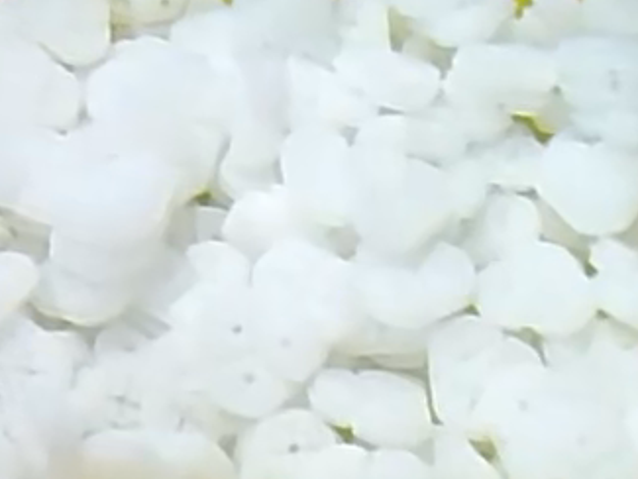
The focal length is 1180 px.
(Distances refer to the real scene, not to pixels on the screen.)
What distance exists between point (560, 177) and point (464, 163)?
0.03 meters

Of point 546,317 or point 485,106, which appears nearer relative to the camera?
point 546,317

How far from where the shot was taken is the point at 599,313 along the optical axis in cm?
36.2

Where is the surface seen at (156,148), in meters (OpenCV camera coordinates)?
(-0.052, -0.029, 0.378)

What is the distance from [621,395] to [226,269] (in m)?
0.12

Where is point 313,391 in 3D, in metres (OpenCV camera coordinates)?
(-0.002, 0.044, 0.335)

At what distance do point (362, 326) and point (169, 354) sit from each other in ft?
0.19

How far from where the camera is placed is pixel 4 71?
0.42 metres

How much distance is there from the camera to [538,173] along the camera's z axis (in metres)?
0.39

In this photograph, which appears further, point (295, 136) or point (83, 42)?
point (83, 42)

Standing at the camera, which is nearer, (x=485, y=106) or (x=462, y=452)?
(x=462, y=452)

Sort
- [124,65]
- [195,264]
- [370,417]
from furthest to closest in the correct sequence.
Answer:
[124,65] → [195,264] → [370,417]

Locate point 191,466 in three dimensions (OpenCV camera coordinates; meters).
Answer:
(-0.035, 0.062, 0.321)

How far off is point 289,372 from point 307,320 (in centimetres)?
1.6

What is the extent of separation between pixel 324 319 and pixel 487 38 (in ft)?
0.41

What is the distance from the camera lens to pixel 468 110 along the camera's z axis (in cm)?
39.9

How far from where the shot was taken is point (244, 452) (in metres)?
0.34

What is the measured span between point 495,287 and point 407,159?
0.05 meters

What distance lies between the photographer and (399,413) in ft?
1.12

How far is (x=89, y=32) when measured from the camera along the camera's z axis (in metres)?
0.42

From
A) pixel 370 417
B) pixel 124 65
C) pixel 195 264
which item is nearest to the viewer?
pixel 370 417

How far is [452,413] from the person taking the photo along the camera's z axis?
0.34 metres

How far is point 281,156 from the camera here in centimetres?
37.1
